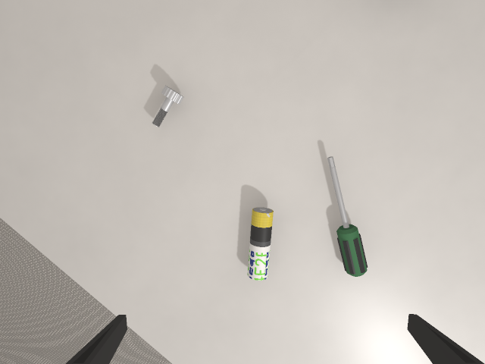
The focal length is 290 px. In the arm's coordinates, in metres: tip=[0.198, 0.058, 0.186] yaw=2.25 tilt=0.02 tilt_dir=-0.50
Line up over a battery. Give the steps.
Battery: pixel (260, 243)
Spot straight below the gripper: (256, 199)
Offset right in the image: about 0.003 m
Offset up in the image: about -0.040 m
Image right, in the arm's axes = (cos(yaw), sin(yaw)) = (cos(2.25), sin(2.25)) = (-0.628, 0.778)
Image up, in the arm's axes = (-sin(yaw), cos(yaw)) = (-0.778, -0.628)
Move = offset right * image right + offset up * image up = 0.003 * (-0.628, 0.778) + (-0.040) * (-0.778, -0.628) = (0.029, 0.027) m
Target = tip + move = (0.198, 0.058) + (0.029, 0.027) = (0.227, 0.085) m
Distance to move = sqrt(0.029^2 + 0.027^2) = 0.040 m
Lined up before moving (within 0.02 m)? 0.040 >= 0.02, so no
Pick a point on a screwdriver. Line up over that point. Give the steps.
Screwdriver: pixel (348, 234)
Spot straight below the gripper: (256, 199)
Offset right in the image: about 0.087 m
Offset up in the image: about -0.029 m
Image right, in the arm's axes = (cos(yaw), sin(yaw)) = (cos(2.25), sin(2.25)) = (-0.628, 0.778)
Image up, in the arm's axes = (-sin(yaw), cos(yaw)) = (-0.778, -0.628)
Move = offset right * image right + offset up * image up = 0.087 * (-0.628, 0.778) + (-0.029) * (-0.778, -0.628) = (-0.032, 0.086) m
Target = tip + move = (0.198, 0.058) + (-0.032, 0.086) = (0.166, 0.144) m
Distance to move = sqrt((-0.032)^2 + 0.086^2) = 0.092 m
Lined up before moving (within 0.02 m)? 0.092 >= 0.02, so no
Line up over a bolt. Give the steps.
Bolt: pixel (167, 104)
Spot straight below the gripper: (256, 199)
Offset right in the image: about -0.083 m
Offset up in the image: about 0.093 m
Image right, in the arm's axes = (cos(yaw), sin(yaw)) = (cos(2.25), sin(2.25)) = (-0.628, 0.778)
Image up, in the arm's axes = (-sin(yaw), cos(yaw)) = (-0.778, -0.628)
Move = offset right * image right + offset up * image up = -0.083 * (-0.628, 0.778) + 0.093 * (-0.778, -0.628) = (-0.020, -0.123) m
Target = tip + move = (0.198, 0.058) + (-0.020, -0.123) = (0.178, -0.065) m
Distance to move = sqrt((-0.020)^2 + (-0.123)^2) = 0.125 m
Lined up before moving (within 0.02 m)? 0.125 >= 0.02, so no
